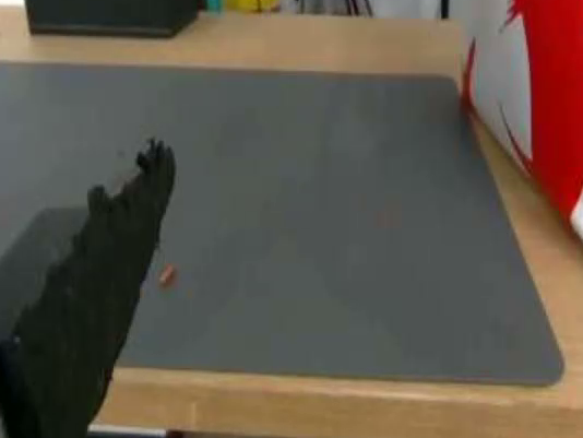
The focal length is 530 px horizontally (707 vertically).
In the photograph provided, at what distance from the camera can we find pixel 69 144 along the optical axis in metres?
0.464

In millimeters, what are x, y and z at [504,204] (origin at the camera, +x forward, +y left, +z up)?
(359, -151, 7)

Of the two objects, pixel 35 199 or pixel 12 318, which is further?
pixel 35 199

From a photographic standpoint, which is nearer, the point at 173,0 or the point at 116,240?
the point at 116,240

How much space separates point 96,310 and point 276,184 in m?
0.306

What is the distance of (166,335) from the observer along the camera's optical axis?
283mm

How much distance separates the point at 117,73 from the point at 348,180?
0.332 m

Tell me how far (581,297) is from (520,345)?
2.22 inches

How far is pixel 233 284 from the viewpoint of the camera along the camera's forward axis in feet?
1.016

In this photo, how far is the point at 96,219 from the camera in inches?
3.66

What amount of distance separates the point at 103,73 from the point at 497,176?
0.437 meters

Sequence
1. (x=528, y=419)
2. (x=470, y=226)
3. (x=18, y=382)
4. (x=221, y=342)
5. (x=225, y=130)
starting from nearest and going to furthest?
(x=18, y=382)
(x=528, y=419)
(x=221, y=342)
(x=470, y=226)
(x=225, y=130)

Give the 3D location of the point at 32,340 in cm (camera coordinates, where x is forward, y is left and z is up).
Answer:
(7.6, 3.5, -1.2)

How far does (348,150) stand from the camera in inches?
17.12

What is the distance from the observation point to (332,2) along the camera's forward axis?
294.0 centimetres

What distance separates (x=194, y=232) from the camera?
0.352 metres

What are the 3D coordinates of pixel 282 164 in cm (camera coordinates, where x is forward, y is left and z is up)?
(41.9, 0.6, 3.3)

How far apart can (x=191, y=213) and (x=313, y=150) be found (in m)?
0.116

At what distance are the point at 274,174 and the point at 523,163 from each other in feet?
0.598

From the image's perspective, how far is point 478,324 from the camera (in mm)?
272

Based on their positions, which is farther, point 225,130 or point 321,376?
point 225,130

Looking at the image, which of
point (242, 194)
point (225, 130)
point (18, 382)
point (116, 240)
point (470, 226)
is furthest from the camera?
point (225, 130)

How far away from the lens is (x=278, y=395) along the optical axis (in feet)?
0.832
